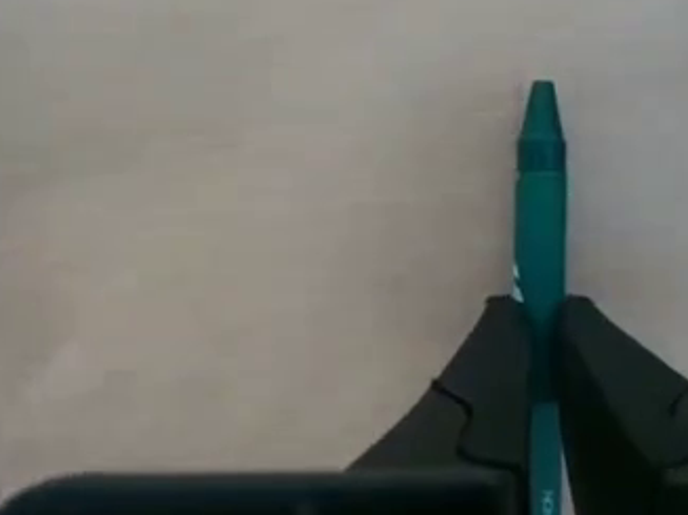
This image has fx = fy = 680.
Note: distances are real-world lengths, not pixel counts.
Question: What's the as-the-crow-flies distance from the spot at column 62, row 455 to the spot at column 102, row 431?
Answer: Roughly 0.9 centimetres in a straight line.

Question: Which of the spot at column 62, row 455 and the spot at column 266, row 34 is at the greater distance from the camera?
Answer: the spot at column 62, row 455

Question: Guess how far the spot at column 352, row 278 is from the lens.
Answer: Estimated at 12.1 centimetres.

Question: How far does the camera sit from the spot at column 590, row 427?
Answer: The spot at column 590, row 427 sits about 7.5 centimetres away.

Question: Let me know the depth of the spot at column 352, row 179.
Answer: It's 11.7 centimetres away.

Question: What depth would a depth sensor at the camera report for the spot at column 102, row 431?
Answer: Around 13.6 centimetres.

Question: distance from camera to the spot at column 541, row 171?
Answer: Roughly 9.8 centimetres from the viewpoint.

